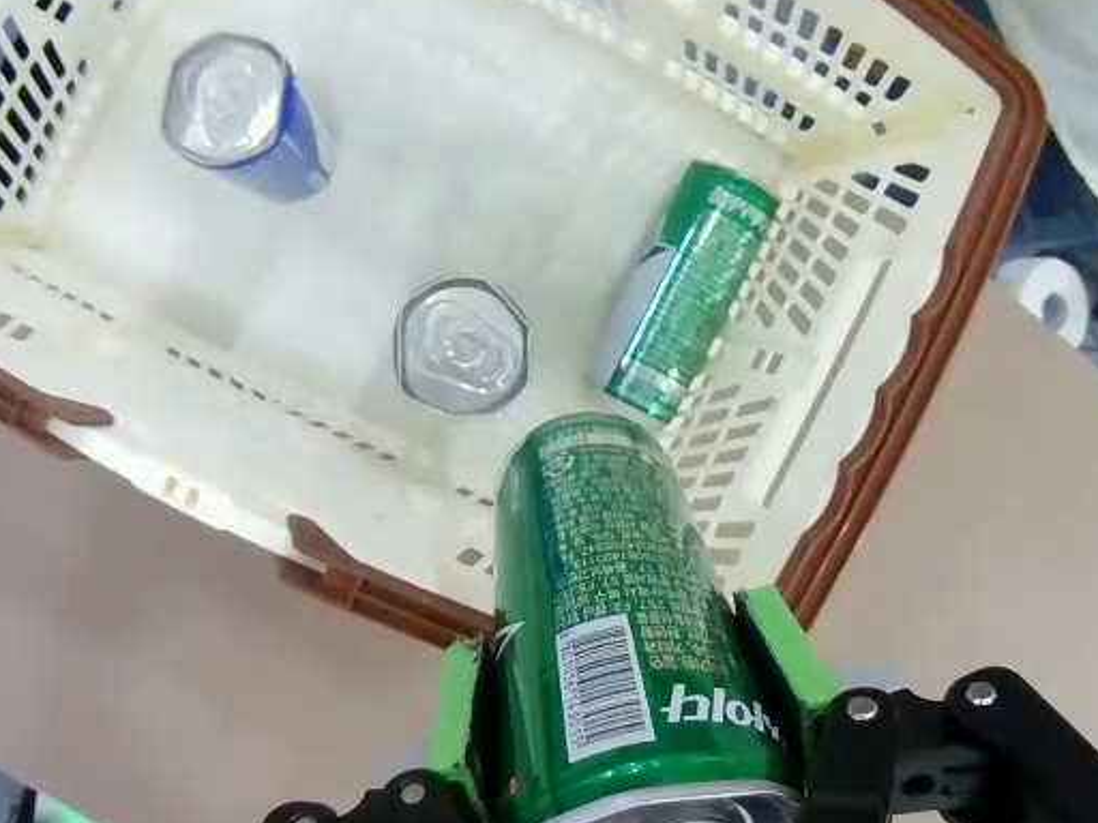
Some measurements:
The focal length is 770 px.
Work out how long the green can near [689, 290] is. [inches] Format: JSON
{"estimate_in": 5.2}
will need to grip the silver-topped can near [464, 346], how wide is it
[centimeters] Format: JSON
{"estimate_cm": 5.1}
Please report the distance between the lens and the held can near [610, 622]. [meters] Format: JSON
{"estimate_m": 0.120}
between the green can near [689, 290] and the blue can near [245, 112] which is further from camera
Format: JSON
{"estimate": "green can"}
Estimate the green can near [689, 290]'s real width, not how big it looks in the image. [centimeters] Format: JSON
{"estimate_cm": 5.3}
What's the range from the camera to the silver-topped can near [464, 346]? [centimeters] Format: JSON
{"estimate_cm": 28.9}
